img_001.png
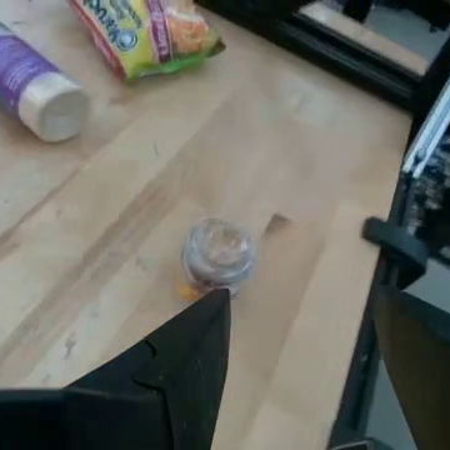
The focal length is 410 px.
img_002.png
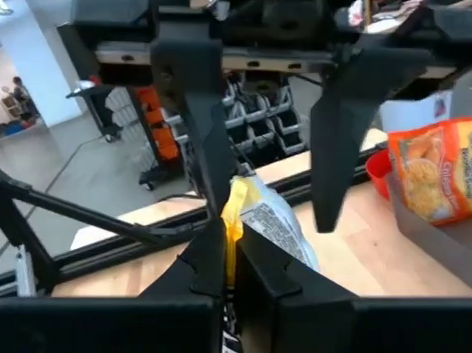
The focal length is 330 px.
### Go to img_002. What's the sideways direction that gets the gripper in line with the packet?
right

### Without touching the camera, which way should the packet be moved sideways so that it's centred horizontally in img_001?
right

